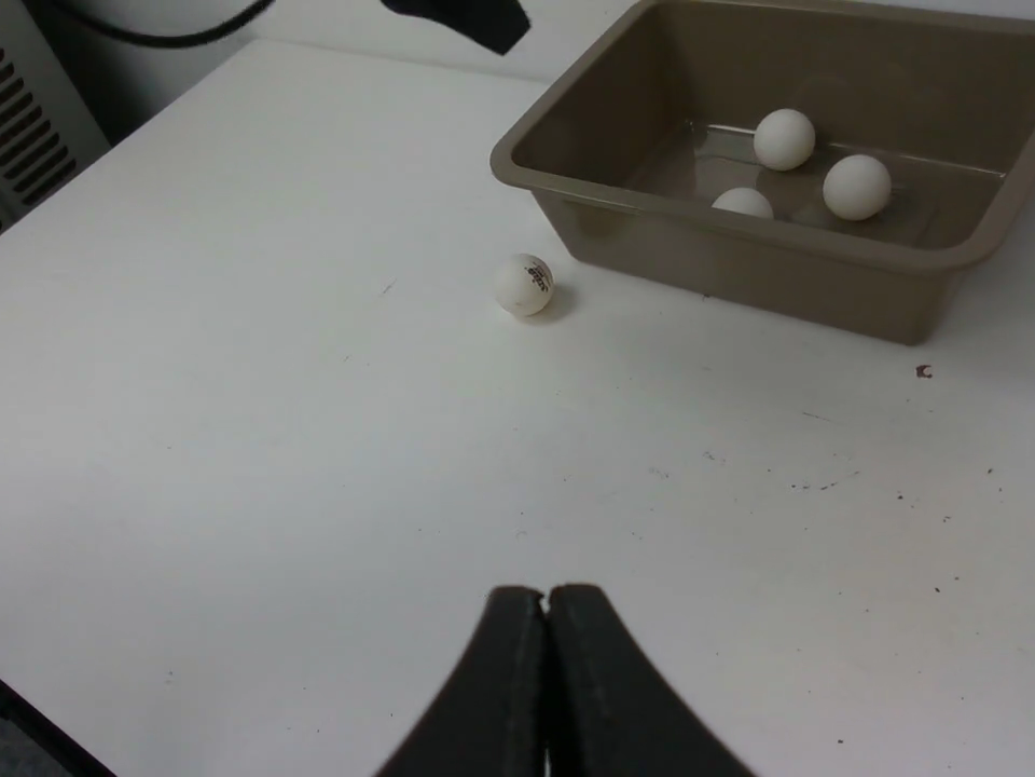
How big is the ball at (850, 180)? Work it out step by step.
Actual size ~ 4.0 cm
Edges: (835, 165), (880, 210)
Size in pixels = sqrt((880 - 835)**2 + (210 - 165)**2) = 64 px
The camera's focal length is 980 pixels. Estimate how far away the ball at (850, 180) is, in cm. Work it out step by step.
Distance = focal length * actual size / size in pixels = 980 * 4.0 / 64 = 61.2 cm
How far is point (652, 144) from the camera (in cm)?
73.4
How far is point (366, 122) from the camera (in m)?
0.86
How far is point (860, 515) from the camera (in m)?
0.49
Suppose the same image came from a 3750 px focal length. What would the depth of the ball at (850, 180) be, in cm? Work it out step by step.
Distance = focal length * actual size / size in pixels = 3750 * 4.0 / 64 = 234.4 cm
